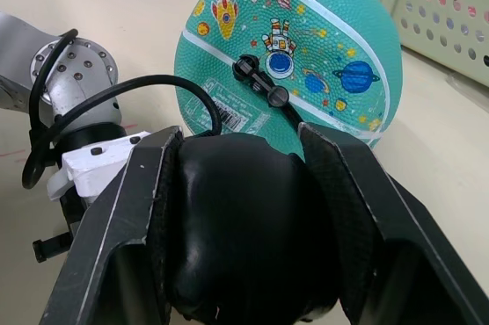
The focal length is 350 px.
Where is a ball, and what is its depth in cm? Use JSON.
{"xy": [295, 38], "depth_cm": 21.8}
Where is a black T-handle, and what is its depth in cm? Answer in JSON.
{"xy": [243, 232], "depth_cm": 6.9}
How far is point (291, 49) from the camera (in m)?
0.222
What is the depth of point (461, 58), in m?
0.426
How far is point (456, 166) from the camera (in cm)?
33.5
